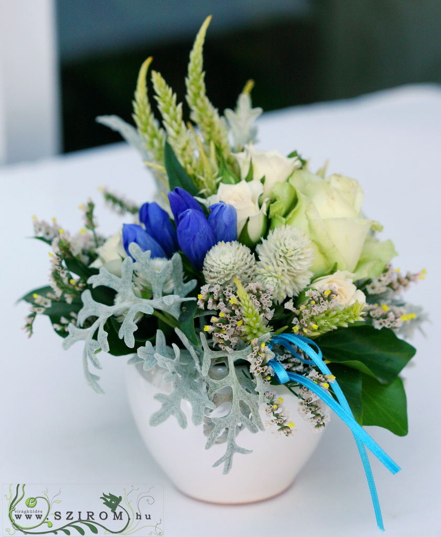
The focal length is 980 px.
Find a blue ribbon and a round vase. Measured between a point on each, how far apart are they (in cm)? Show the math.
Blue ribbon: pixel (333, 405), depth ≈ 54.5 cm
Round vase: pixel (202, 460), depth ≈ 59.0 cm
Offset across the image ≈ 8.4 cm
Depth offset = 59.0 − 54.5 = 4.5 cm
Distance = √(offset across the image² + depth offset²) = √(8.4² + 4.5²) = 9.5 cm
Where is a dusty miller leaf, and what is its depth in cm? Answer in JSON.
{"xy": [126, 304], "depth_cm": 56.2}
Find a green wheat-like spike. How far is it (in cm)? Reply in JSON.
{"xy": [201, 99], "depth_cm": 64.2}
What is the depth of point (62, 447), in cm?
68.0
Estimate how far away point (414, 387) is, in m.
0.750
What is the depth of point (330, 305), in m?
0.545
